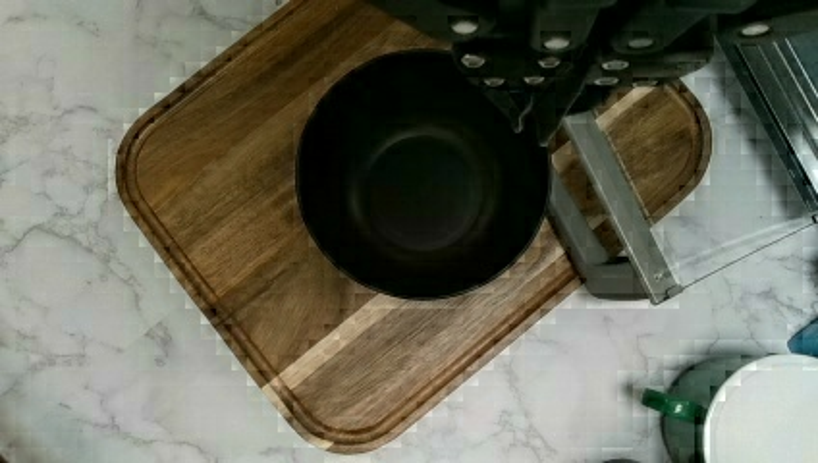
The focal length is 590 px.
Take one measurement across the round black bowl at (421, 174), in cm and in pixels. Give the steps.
True span: about 16.5 cm
Edges: (325, 95), (503, 269)
Apparent span = sqrt((503 - 325)^2 + (269 - 95)^2) = 249 px
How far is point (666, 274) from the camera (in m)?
0.392
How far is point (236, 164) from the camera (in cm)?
45.7
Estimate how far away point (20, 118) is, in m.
0.480
